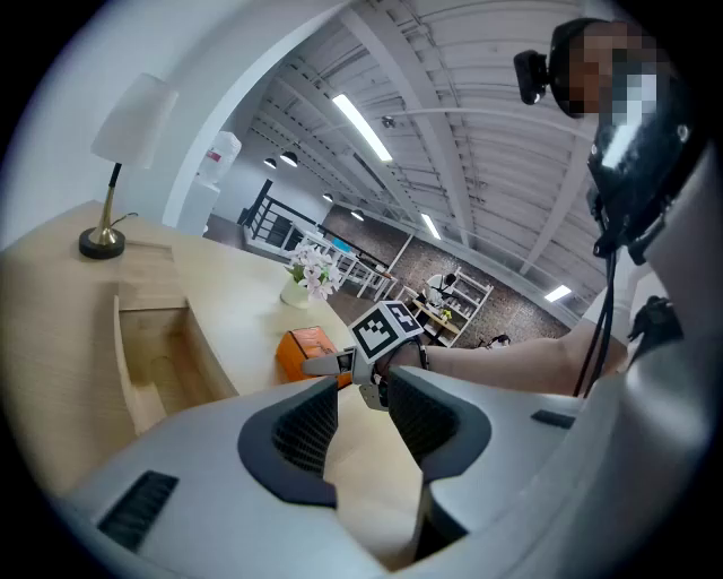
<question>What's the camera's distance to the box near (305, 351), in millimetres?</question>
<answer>Roughly 290 millimetres</answer>
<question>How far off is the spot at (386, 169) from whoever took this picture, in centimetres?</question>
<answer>Roughly 309.9 centimetres</answer>
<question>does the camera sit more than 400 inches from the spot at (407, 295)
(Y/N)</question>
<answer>N</answer>
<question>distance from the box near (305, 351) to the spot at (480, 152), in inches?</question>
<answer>Roughly 111.6 inches</answer>
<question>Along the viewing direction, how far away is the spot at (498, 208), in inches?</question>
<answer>Roughly 92.6 inches</answer>
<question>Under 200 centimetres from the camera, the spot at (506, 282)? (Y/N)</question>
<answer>N</answer>
